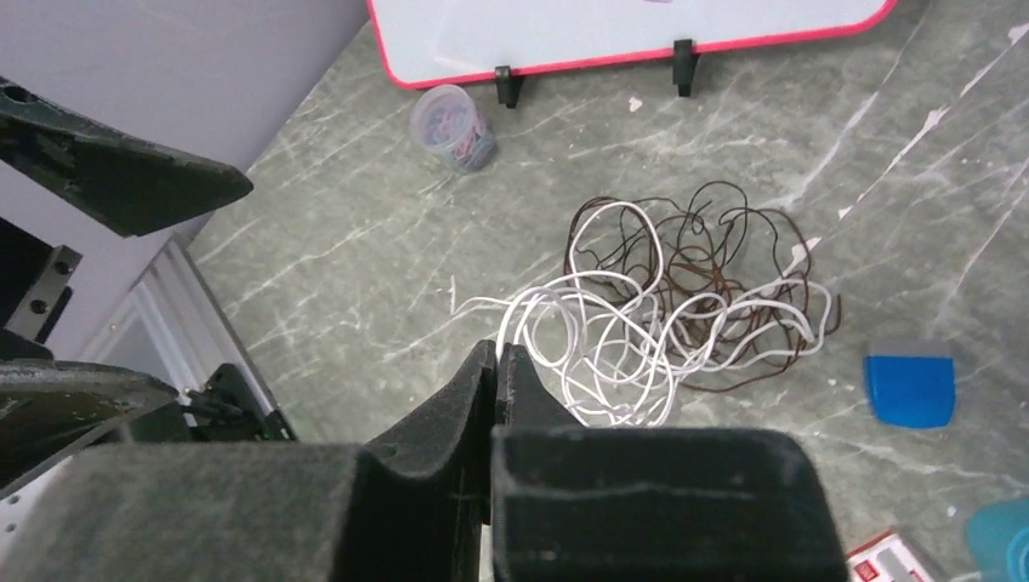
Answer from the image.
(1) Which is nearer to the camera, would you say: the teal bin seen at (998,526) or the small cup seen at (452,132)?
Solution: The teal bin.
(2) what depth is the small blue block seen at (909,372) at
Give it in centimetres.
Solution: ~31.2 centimetres.
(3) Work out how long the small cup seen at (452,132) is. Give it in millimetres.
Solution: ~77 millimetres.
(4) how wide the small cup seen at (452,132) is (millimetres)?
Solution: ~52 millimetres.
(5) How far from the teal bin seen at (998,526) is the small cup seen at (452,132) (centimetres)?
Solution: ~45.0 centimetres.
